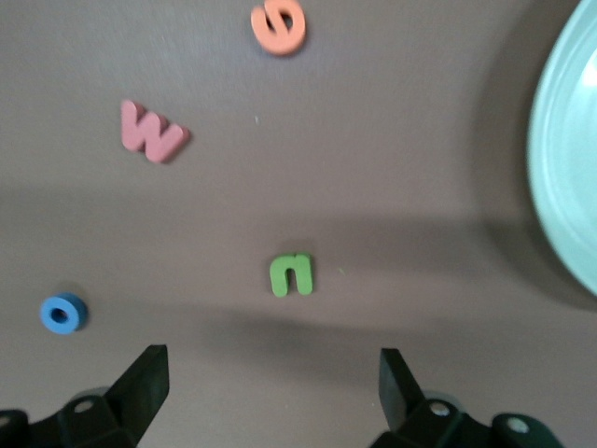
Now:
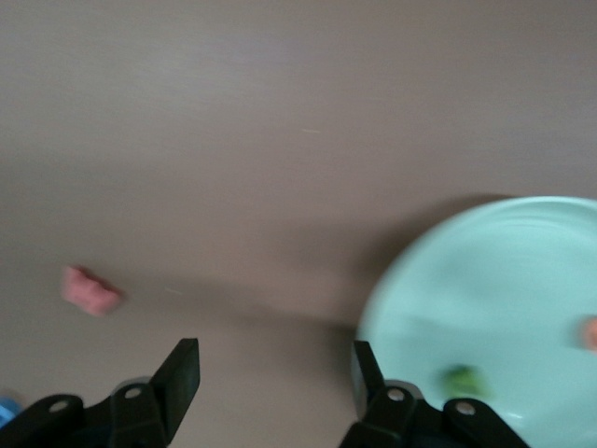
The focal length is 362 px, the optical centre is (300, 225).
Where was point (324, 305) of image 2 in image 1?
[451, 112]
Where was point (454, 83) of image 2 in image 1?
out of view
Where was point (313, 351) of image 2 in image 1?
[440, 178]
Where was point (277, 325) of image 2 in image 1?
[391, 148]
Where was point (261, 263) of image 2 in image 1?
[366, 64]
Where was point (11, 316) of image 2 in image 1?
[59, 185]
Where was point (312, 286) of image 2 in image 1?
[434, 86]
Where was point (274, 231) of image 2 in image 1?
[381, 17]
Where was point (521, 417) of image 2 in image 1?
out of view
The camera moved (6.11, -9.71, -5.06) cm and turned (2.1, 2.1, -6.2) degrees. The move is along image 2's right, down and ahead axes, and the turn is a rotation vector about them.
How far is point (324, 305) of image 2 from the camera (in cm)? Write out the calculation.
Match in image 1: (451, 112)
Lens distortion: small
With the camera's turn undone = (451, 112) rotated by (-2.1, -2.1, 6.2) degrees = (445, 144)
Disparity in y = 144 - 305 = -161 px
Pixels from centre = 144 - 225 = -81 px
Depth = (focal length × move down - pixels from centre × move ahead) / disparity = (362 × (-9.71) - (-81) × (-5.06)) / (-161) = (-3515.02 - 409.86) / (-161) = -3924.88 / (-161) = 24.4 cm
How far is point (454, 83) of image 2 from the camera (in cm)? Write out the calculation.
Match in image 1: out of view, so can't triangulate
Depth ≈ 21.2 cm
